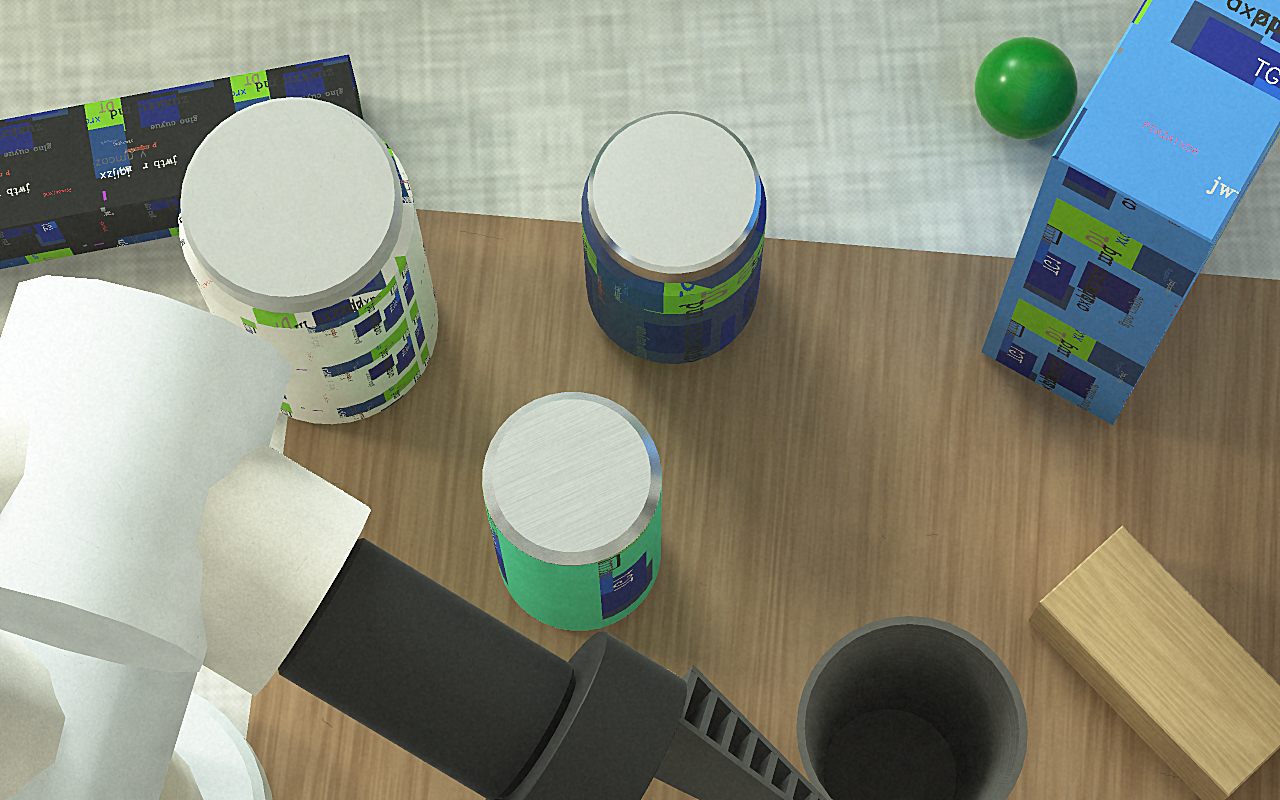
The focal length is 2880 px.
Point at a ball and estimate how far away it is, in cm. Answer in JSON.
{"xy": [1026, 88], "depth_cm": 118.5}
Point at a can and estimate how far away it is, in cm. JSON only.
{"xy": [575, 509], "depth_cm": 105.1}
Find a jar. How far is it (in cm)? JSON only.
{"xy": [673, 237], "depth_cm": 109.0}
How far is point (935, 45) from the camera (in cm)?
123.5
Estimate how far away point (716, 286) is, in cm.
110.6
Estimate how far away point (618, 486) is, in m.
1.053
